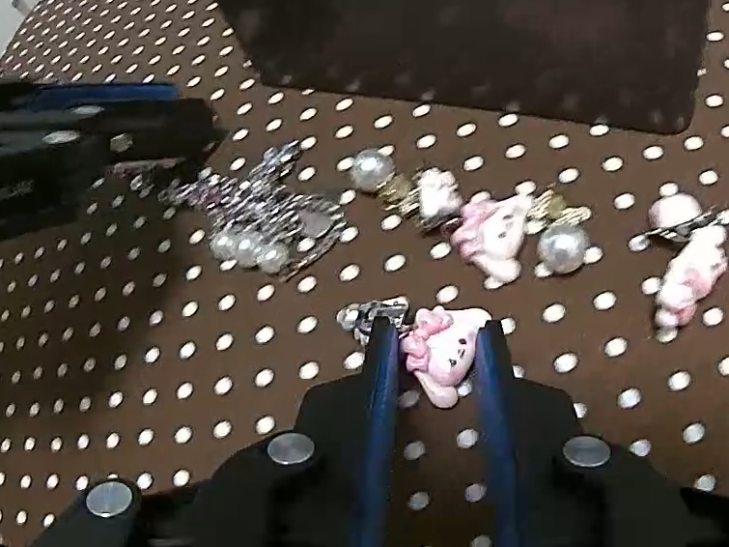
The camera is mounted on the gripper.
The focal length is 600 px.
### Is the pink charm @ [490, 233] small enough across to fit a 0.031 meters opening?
Yes

